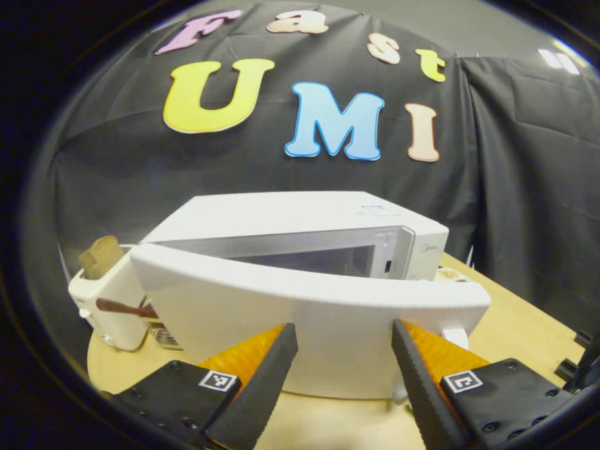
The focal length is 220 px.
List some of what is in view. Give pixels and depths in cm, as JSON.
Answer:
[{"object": "half-open door", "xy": [311, 318], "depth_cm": 12.9}]

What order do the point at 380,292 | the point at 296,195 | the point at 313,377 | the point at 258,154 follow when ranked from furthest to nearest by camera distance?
the point at 258,154
the point at 296,195
the point at 313,377
the point at 380,292

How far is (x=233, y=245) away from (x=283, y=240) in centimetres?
6.1

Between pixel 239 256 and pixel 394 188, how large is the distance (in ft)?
2.433

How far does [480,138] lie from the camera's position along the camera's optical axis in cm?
71.7

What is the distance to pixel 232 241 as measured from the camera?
0.246 metres

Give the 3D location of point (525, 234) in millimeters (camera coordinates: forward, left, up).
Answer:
(566, -995, -32)

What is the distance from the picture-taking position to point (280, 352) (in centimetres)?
9.9

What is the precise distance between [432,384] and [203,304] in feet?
0.527

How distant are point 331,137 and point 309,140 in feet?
0.260

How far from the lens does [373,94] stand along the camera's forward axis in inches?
25.43

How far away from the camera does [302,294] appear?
0.414 ft

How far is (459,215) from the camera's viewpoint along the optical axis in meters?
0.831

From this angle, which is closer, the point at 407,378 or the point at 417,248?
the point at 407,378

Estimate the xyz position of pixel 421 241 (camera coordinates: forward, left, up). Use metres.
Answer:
(0.268, -0.171, -0.026)

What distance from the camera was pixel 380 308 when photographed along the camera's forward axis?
0.116 metres

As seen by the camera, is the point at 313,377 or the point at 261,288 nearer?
the point at 261,288

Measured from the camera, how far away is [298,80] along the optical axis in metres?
0.578
